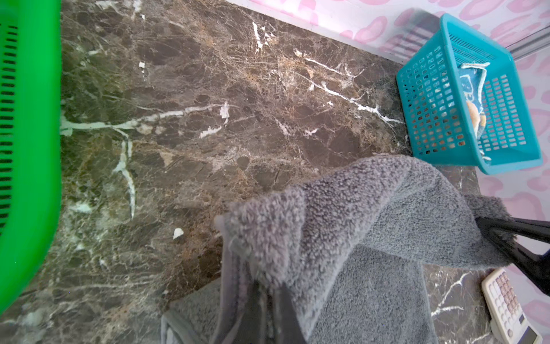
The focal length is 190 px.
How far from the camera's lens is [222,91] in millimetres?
246

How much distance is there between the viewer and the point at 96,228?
17.2 centimetres

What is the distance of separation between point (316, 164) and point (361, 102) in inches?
6.49

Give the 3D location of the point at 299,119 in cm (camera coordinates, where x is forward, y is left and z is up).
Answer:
(29.1, -4.8, 7.3)

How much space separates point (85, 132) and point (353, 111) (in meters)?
0.370

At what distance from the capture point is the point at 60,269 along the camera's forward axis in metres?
0.159

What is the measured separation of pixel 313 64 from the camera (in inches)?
12.69

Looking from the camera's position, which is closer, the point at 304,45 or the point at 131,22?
the point at 131,22

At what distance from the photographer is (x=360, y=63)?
1.241 feet

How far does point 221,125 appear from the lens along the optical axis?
0.238m

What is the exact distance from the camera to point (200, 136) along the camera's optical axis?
8.84 inches

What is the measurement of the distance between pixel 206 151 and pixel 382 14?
40.8 cm

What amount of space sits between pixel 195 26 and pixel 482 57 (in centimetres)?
61.8

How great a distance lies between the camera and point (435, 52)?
1.099 ft

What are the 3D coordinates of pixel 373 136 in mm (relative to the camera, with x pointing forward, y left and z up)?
(359, -198, 61)

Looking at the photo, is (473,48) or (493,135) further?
(493,135)

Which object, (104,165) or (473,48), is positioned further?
(473,48)
